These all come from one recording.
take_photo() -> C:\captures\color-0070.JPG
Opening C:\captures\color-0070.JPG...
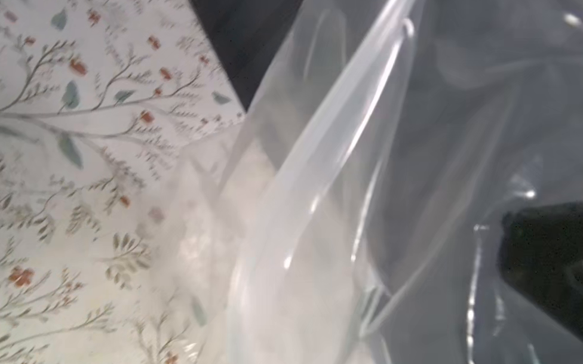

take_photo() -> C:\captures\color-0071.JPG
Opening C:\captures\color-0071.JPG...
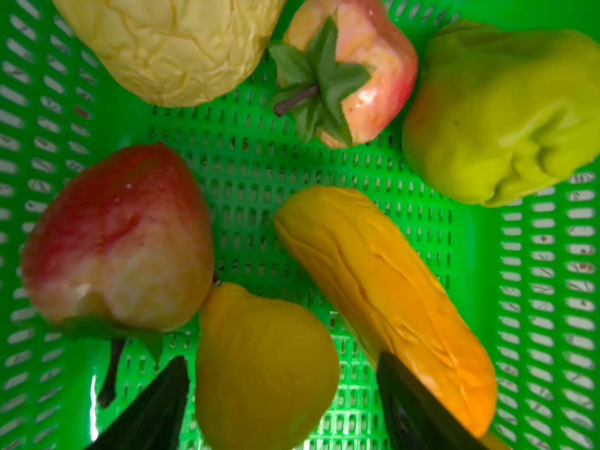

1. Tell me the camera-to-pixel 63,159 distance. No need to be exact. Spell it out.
Four inches
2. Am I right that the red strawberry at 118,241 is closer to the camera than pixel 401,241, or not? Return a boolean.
True
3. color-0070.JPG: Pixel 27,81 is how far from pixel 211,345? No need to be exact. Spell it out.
Ten inches
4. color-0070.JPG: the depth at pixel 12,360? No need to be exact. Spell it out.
Nine inches
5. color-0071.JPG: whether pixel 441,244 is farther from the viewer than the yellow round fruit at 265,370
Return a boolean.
True
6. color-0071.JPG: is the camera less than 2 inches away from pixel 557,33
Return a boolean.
False
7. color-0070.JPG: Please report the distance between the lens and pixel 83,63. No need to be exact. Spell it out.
Fifteen inches
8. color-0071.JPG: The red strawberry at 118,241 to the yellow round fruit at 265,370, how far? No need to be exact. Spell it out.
Two inches
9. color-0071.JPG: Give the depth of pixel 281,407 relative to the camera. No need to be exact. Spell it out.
Three inches
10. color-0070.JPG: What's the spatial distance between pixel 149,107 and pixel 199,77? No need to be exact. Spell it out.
Four inches
